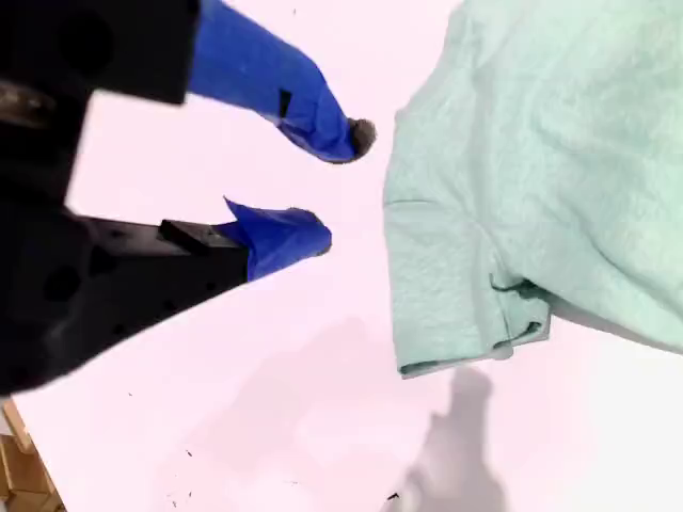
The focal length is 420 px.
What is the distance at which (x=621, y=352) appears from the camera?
0.122 meters

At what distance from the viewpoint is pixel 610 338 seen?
12.4cm

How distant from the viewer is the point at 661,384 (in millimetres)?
114

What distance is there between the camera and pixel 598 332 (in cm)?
12.7

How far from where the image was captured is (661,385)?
11.4cm

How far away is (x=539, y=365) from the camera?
0.135 metres

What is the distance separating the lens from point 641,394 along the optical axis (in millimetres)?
116

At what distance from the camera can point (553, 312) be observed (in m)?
0.137
